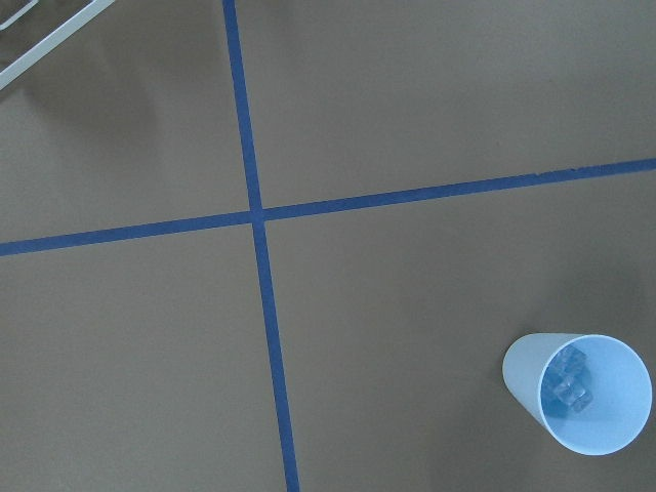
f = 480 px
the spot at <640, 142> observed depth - 0.401 m
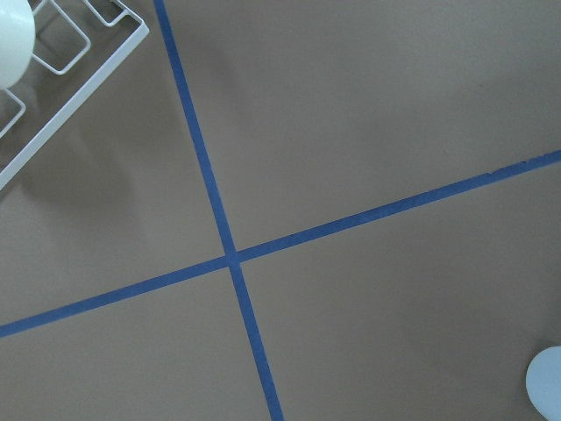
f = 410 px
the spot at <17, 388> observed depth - 0.348 m
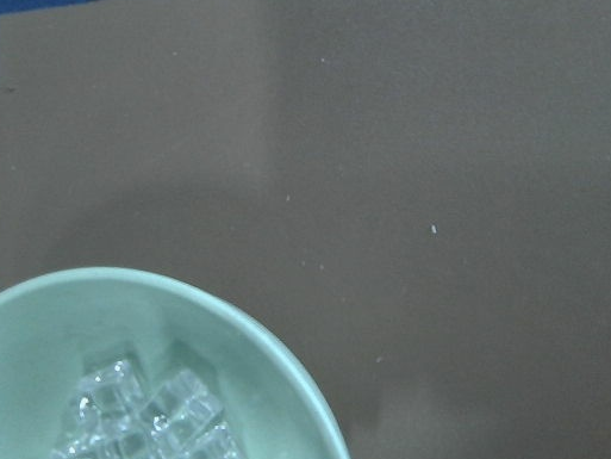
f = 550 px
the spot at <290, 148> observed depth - 0.203 m
